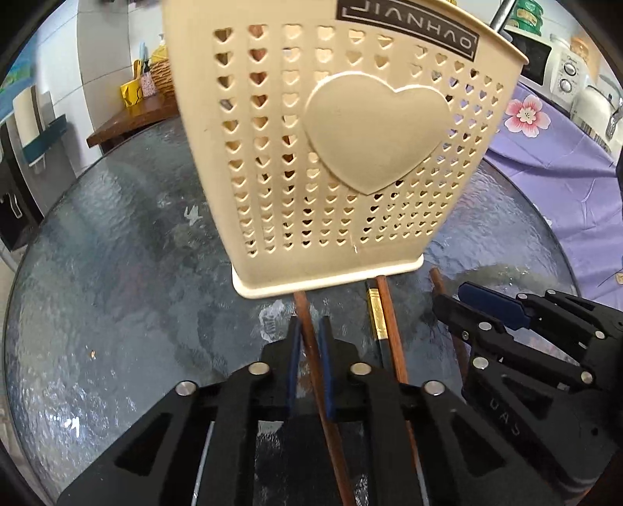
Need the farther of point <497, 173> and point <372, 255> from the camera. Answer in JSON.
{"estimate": "point <497, 173>"}
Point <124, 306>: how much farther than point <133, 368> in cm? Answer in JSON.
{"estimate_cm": 2.3}
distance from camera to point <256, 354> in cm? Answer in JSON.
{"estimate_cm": 12.0}
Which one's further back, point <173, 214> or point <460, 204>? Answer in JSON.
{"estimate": "point <460, 204>"}
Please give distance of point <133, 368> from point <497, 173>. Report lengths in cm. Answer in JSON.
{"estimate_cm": 52.5}
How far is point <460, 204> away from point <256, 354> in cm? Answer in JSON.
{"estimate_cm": 24.7}
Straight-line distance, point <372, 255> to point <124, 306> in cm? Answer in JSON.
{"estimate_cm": 17.1}
